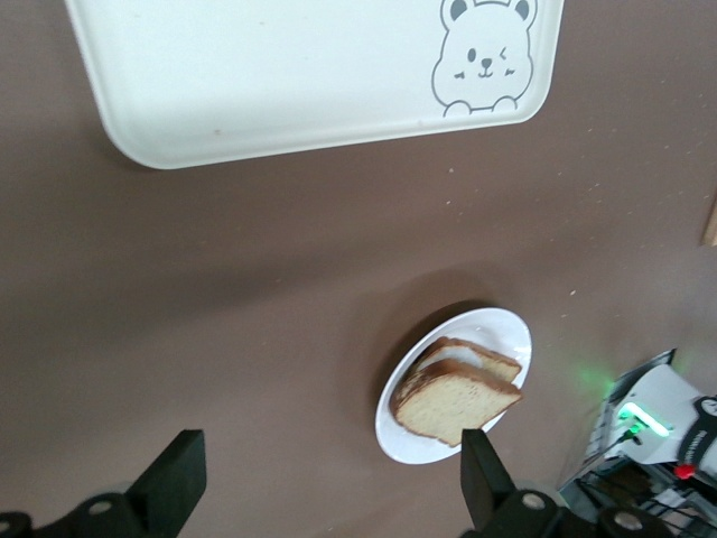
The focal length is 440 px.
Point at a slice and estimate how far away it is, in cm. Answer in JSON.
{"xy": [452, 397], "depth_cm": 46.5}
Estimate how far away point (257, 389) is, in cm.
41.8
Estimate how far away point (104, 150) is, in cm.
28.1
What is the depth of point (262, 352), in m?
0.403
